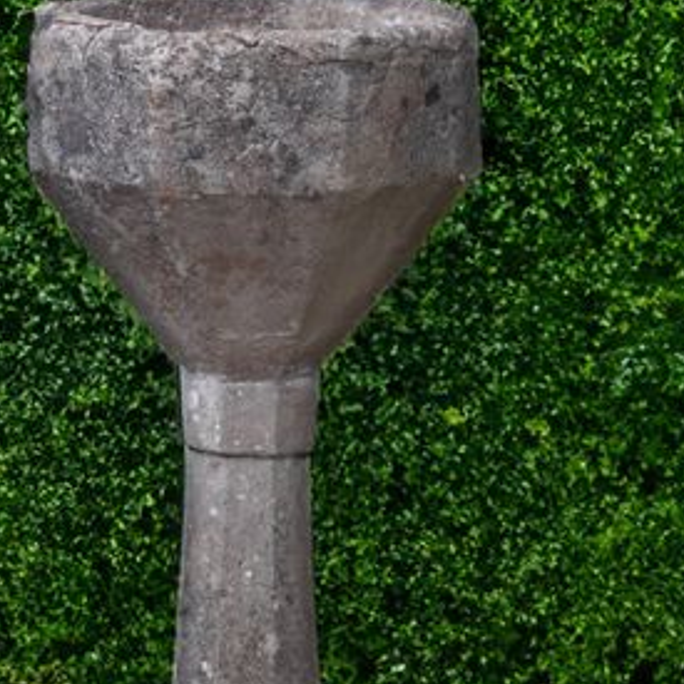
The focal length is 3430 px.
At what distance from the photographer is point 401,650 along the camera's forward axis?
752 cm

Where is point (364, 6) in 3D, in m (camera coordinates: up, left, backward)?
(0.65, -0.04, -6.70)

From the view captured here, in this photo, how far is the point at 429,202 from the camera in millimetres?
6266

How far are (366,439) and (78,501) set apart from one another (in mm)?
637

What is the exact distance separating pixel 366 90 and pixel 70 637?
1.86 meters

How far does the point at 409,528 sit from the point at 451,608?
217mm

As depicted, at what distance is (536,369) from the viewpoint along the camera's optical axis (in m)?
7.45

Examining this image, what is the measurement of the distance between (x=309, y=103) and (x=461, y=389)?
5.08 ft

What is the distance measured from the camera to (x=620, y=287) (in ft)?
24.4

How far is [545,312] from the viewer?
24.4 feet

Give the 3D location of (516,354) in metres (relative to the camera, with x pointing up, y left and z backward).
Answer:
(-0.03, -0.38, -7.43)

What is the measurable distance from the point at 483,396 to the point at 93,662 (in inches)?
40.4

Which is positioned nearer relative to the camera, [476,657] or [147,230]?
[147,230]

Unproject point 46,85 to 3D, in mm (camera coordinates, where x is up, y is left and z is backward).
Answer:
(462, 534, -6207)

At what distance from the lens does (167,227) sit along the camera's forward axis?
241 inches

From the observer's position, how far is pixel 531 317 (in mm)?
7425

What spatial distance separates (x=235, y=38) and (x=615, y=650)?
2.19m

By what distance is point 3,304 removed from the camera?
7.28 meters

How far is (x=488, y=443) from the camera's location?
7.45m

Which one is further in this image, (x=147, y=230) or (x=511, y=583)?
(x=511, y=583)

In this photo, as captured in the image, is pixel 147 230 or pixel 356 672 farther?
pixel 356 672
